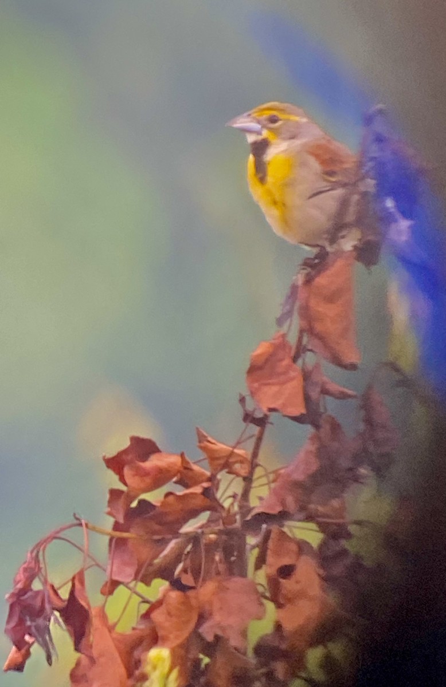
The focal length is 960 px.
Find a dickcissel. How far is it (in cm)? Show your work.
Position in the image: (301, 176)
Endpoints: (258, 106), (343, 248)
Apparent span = √((343 - 258)² + (248 - 106)²) = 165 px
Physical span ≈ 9.0 cm
Distance from the camera = focal length × physical span / apparent span = 960 × 9.0 / 165 = 52.4 cm
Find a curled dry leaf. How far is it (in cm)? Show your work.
Position in the image: (294, 590)
Endpoints: (277, 526), (308, 646)
Apparent span = √((308 - 277)² + (646 - 526)²) = 124 px
Physical span ≈ 6.6 cm
Distance from the camera = focal length × physical span / apparent span = 960 × 6.6 / 124 = 51.1 cm
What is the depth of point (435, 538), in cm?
52.1
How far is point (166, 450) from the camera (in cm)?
51.6
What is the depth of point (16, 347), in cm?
51.0
